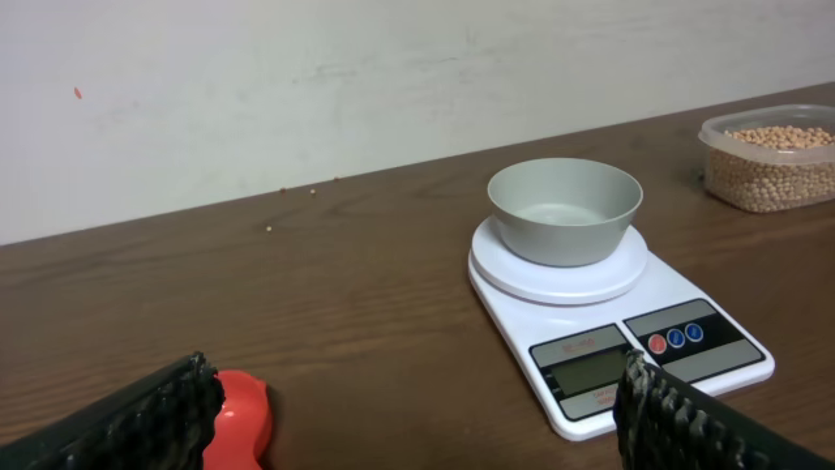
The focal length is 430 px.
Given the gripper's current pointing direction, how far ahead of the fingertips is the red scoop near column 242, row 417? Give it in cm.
10.9 cm
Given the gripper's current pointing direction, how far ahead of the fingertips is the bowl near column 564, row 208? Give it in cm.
29.2 cm
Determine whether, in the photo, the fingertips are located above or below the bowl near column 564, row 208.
below
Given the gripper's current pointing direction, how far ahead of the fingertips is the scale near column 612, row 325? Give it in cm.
16.7 cm
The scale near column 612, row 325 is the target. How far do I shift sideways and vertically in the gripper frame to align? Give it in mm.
right 134 mm and down 115 mm
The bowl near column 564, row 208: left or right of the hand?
right
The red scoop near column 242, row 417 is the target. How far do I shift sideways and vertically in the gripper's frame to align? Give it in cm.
left 10.7 cm and down 13.8 cm
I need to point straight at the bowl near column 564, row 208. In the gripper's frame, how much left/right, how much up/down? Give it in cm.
right 13.2 cm and down 7.8 cm
